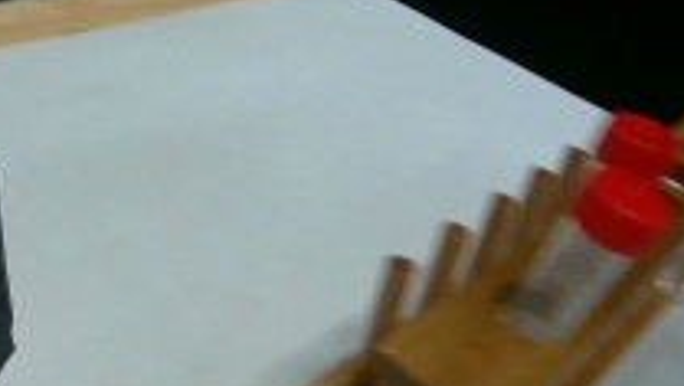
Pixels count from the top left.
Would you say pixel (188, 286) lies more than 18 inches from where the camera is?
No.
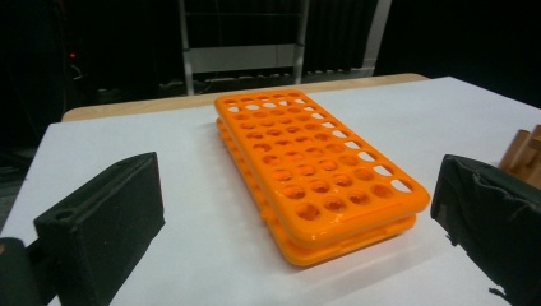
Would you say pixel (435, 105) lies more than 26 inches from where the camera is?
No.
